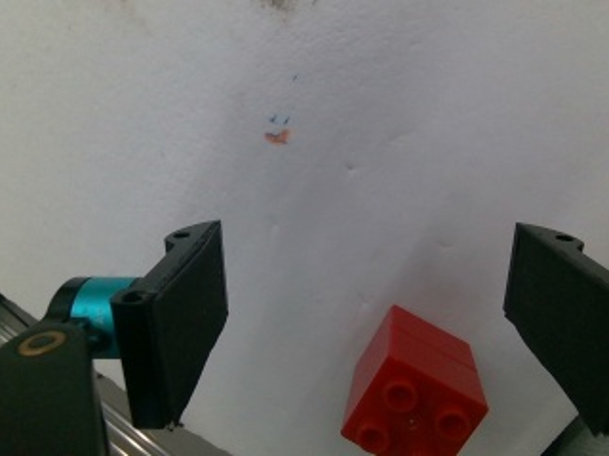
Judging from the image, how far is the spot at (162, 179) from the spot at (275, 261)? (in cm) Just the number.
5.5
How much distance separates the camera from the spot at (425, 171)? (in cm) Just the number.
13.9
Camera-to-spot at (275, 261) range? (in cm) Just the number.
15.9
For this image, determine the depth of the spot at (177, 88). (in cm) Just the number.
15.7
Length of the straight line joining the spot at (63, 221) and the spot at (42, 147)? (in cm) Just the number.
3.2
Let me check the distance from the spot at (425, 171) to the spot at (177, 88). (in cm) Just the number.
9.6
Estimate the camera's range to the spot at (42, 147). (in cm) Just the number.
17.8
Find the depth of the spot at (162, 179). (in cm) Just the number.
16.6
